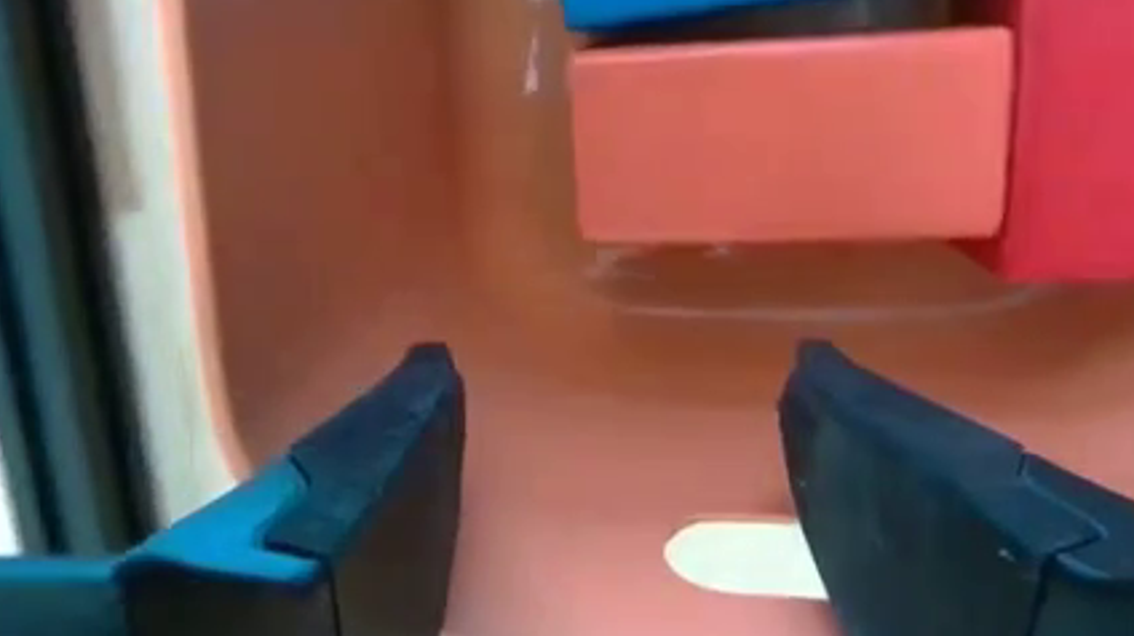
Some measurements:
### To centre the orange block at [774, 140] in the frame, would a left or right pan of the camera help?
Right

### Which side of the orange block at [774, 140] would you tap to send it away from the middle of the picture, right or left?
Left

